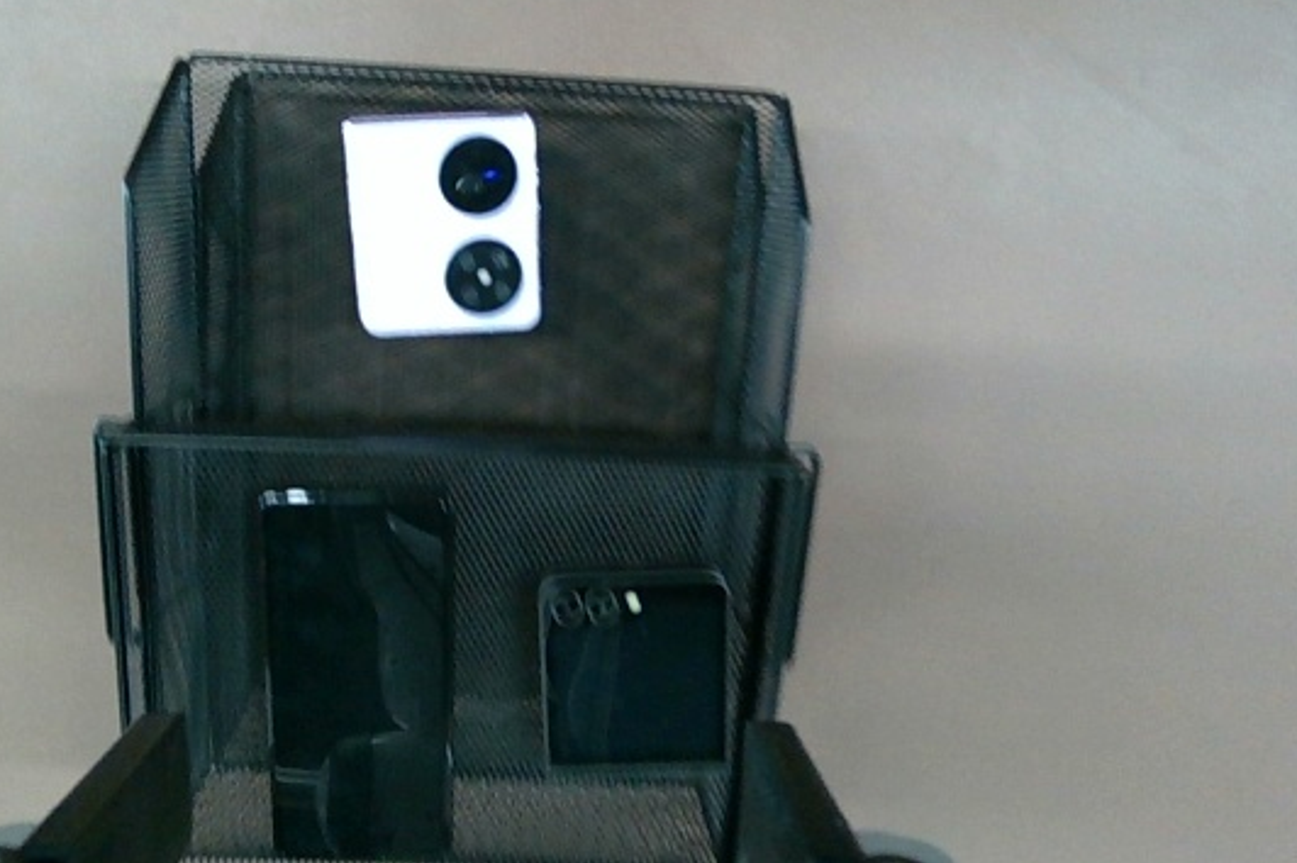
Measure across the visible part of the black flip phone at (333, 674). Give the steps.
Real size ≈ 6.9 cm
Edge pixels: (269, 674), (449, 674)
Size in pixels = 449 − 269 = 180 px
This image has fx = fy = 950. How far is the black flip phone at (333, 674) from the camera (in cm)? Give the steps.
Depth = focal length × real size ÷ size in pixels = 950 × 6.9 ÷ 180 = 36.4 cm
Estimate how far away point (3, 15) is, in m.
0.430
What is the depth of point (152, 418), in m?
0.356
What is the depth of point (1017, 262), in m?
0.469
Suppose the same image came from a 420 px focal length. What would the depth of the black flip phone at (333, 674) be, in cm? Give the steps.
Depth = focal length × real size ÷ size in pixels = 420 × 6.9 ÷ 180 = 16.1 cm
